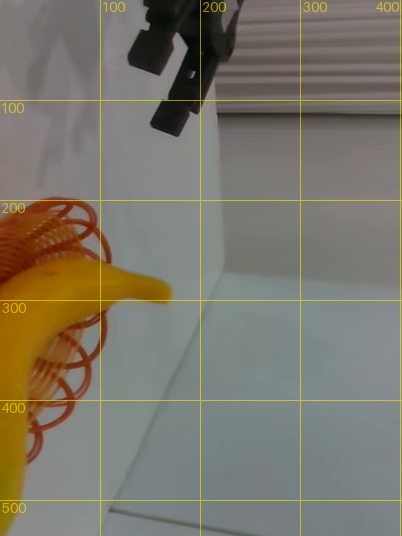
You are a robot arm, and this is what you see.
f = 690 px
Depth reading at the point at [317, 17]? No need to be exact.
The point at [317, 17] sits about 72 inches away.
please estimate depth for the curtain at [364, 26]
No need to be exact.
Approximately 71 inches.
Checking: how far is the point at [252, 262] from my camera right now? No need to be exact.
Depth: 53 inches.
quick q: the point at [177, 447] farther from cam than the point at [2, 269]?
Yes
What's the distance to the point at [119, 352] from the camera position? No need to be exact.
I'd say 23 inches.
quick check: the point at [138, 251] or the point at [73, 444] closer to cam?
It looks like the point at [73, 444] is nearer.
